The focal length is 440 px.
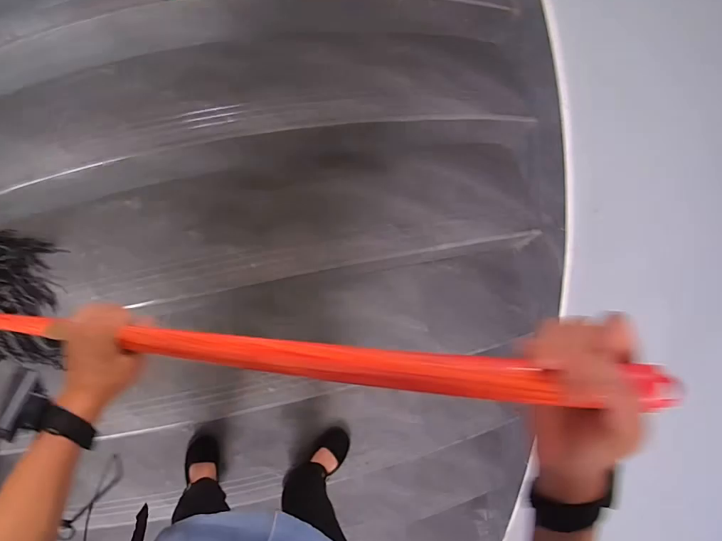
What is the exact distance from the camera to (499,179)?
1.111 m

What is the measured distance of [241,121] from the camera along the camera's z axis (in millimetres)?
850

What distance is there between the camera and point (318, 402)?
109.3cm

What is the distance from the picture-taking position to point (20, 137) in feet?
2.221

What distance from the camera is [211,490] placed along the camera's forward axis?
35.98 inches

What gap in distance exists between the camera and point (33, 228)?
763mm

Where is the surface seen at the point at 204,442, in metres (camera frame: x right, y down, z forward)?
(-0.399, 0.455, 1.032)

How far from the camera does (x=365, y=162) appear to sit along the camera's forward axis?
3.164 ft

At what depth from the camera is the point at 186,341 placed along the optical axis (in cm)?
32.7

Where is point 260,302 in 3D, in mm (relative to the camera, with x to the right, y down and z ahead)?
(-218, 70, 933)

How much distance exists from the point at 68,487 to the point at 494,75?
1179mm

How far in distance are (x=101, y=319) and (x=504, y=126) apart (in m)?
1.033

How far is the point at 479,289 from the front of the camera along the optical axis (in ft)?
4.026

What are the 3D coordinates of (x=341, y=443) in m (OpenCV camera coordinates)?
(-0.039, 0.461, 1.112)

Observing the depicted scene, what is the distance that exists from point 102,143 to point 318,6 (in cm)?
55.1
